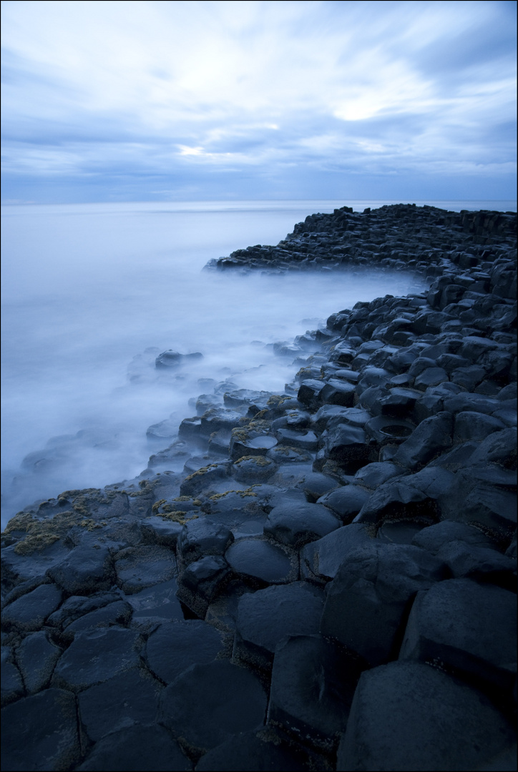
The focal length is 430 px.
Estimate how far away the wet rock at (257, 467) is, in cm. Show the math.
Endpoints: (232, 469), (277, 469)
Actual size ≈ 37.0 cm
Size in the image = 277 - 232 = 45 px
Distance = focal length × actual size / size in the image = 430 × 37.0 / 45 = 353.6 cm
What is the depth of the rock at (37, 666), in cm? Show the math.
Endpoints: (37, 632), (37, 692)
Actual size ≈ 26.1 cm
Size in the image = 692 - 632 = 60 px
Distance = focal length × actual size / size in the image = 430 × 26.1 / 60 = 187.1 cm
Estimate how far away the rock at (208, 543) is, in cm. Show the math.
Endpoints: (177, 539), (233, 539)
Actual size ≈ 31.7 cm
Size in the image = 233 - 177 = 56 px
Distance = focal length × actual size / size in the image = 430 × 31.7 / 56 = 243.4 cm
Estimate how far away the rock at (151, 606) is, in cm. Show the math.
Endpoints: (132, 619), (180, 604)
Actual size ≈ 26.2 cm
Size in the image = √((180 - 132)² + (619 - 604)²) = 50 px
Distance = focal length × actual size / size in the image = 430 × 26.2 / 50 = 225.3 cm
